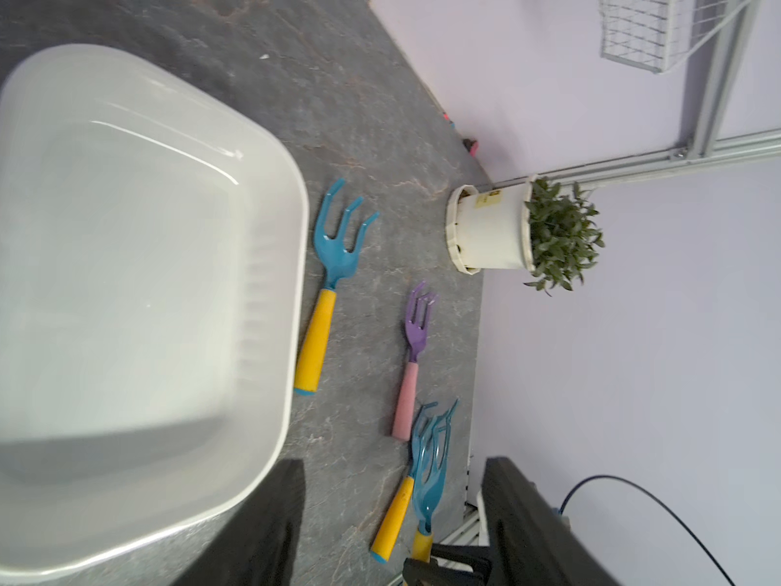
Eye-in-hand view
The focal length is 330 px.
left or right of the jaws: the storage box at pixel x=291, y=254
left
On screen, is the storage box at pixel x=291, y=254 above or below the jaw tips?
above
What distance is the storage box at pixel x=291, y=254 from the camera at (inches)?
approx. 10.2 inches
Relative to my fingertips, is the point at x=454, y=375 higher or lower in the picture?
higher
